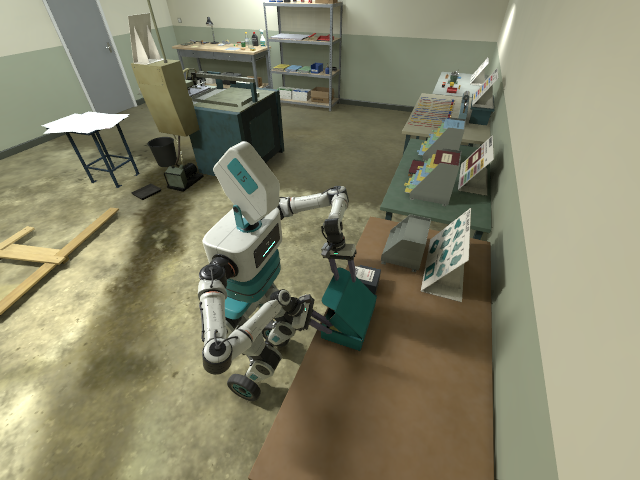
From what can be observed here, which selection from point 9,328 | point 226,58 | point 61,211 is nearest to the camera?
point 9,328

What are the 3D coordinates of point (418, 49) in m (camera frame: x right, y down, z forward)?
(1.610, -3.113, 5.241)

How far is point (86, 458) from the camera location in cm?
172.4

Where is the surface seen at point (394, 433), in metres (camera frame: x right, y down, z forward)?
(0.256, 0.664, 1.101)

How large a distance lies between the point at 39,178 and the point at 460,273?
5.01 metres

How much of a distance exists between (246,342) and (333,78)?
6047 mm

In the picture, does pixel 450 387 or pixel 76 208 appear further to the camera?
pixel 76 208

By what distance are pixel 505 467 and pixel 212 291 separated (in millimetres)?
1067

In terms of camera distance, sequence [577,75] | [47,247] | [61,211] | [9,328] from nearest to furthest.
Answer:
[577,75], [9,328], [47,247], [61,211]

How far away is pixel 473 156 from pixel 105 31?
630.0 cm

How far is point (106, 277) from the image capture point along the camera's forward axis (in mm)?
2743

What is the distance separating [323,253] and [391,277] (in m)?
0.62

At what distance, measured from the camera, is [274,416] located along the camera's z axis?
6.164 ft

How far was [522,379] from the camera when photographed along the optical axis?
100.2 cm

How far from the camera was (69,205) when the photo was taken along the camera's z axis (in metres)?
3.59

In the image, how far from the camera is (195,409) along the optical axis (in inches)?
75.28

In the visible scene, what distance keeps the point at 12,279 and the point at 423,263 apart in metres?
3.34

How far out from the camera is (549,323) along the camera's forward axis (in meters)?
0.92

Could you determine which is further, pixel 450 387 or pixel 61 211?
pixel 61 211

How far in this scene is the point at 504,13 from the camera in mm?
4594

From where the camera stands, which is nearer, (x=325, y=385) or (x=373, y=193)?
(x=325, y=385)

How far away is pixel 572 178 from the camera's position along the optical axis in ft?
3.29

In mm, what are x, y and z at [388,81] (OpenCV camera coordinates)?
(1217, -2815, 5697)
